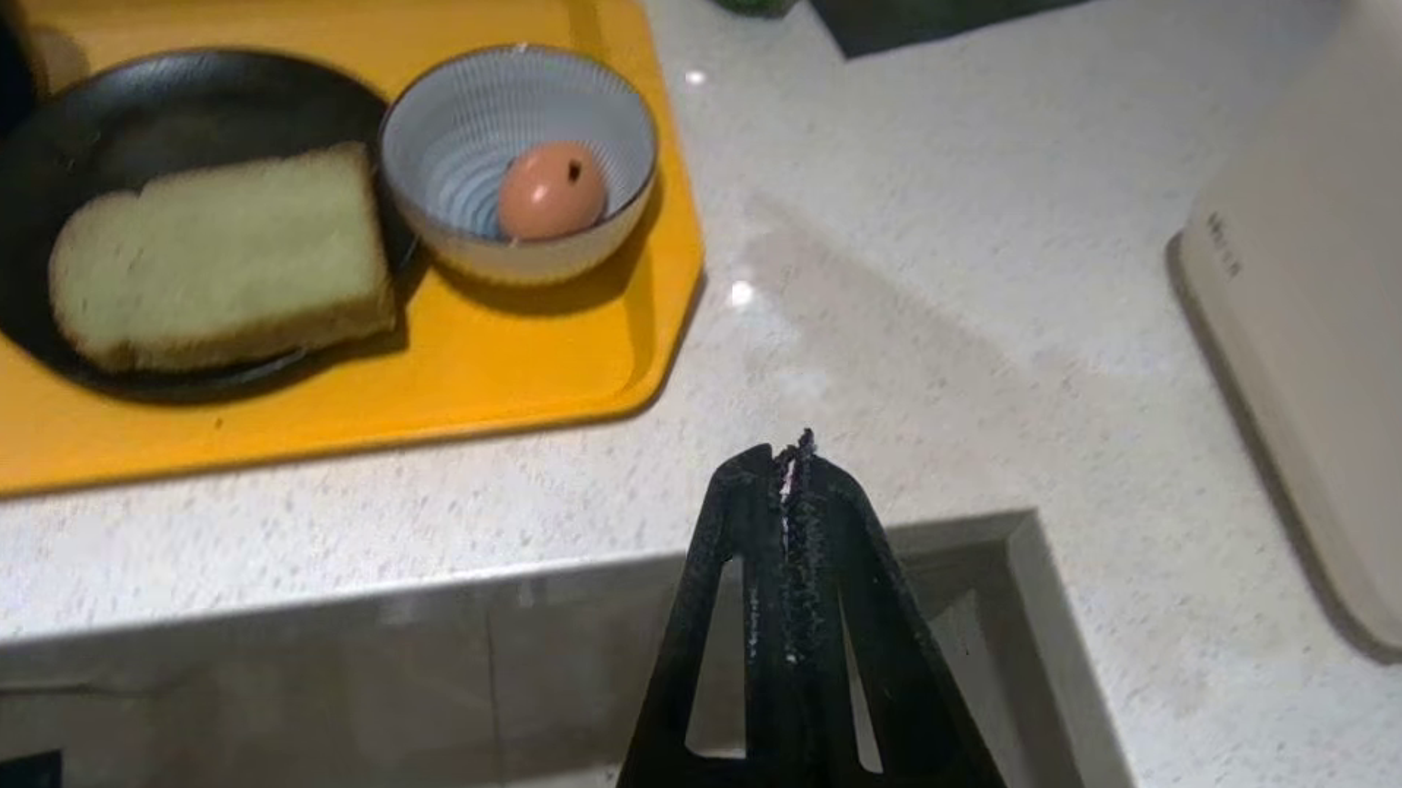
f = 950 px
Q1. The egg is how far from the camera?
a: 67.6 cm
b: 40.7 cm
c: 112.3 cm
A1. b

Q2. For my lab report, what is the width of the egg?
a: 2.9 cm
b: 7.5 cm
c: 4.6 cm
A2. c

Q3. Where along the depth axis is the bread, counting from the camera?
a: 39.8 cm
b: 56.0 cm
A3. a

